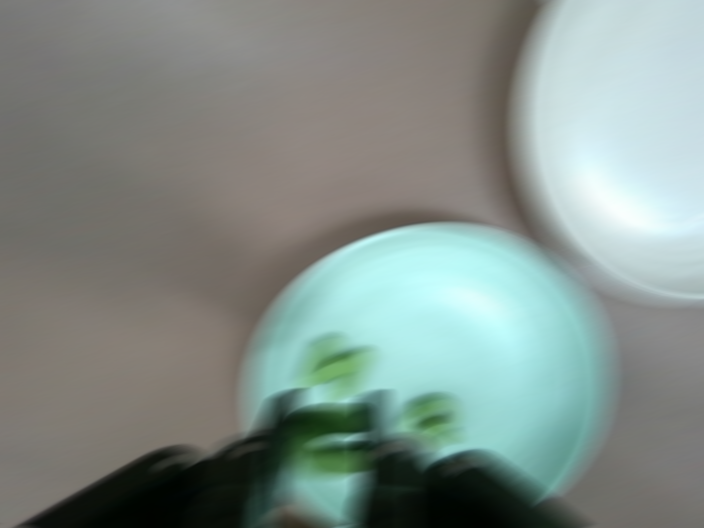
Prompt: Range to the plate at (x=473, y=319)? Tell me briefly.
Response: 24.9 cm or so.

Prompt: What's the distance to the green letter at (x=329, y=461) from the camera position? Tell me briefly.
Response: About 15.0 cm from the camera.

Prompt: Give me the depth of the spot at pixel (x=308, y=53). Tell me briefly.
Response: The camera is 22.2 cm from the spot at pixel (x=308, y=53).

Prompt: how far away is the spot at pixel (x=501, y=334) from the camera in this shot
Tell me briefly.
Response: It's 25.0 cm away.

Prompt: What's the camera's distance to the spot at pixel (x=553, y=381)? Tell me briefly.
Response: Roughly 24.9 cm from the viewpoint.

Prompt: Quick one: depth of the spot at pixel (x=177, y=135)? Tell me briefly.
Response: Roughly 23.1 cm from the viewpoint.

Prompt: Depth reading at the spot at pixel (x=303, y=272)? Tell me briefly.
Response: It's about 24.8 cm away.

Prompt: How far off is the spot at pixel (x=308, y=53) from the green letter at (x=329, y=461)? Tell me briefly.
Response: That's roughly 19.5 cm.

